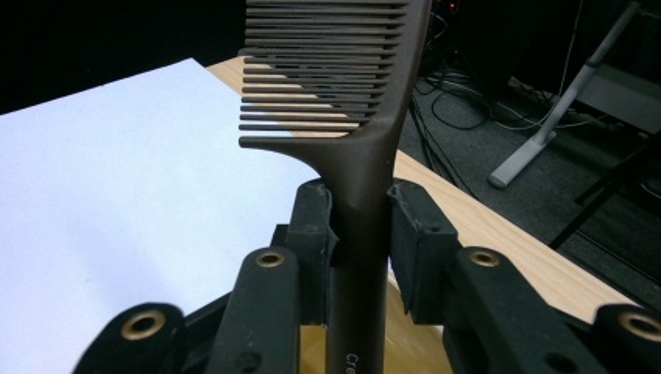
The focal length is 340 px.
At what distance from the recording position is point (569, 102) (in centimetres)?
125.2

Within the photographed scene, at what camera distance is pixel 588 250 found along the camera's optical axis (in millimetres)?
1102

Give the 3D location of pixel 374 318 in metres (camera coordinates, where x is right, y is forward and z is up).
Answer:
(0.012, 0.089, -0.035)

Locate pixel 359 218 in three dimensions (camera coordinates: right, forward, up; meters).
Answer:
(0.007, 0.086, -0.008)

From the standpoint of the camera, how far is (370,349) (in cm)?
9.0

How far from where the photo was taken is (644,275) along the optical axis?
41.52 inches

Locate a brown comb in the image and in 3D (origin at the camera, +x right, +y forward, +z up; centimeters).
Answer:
(367,117), at (0.9, 8.0, 1.6)

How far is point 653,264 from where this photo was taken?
1086mm

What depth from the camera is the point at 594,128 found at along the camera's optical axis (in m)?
1.574

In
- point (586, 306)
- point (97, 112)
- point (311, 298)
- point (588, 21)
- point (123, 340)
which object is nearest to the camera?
point (123, 340)

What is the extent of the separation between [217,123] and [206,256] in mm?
172

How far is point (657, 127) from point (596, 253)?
47.5 centimetres

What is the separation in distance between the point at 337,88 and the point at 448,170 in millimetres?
1312

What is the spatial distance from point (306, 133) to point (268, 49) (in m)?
0.024

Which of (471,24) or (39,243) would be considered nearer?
(39,243)

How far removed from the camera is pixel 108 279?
252 mm

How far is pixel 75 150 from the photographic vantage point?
336 millimetres

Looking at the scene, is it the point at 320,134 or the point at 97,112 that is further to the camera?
the point at 97,112
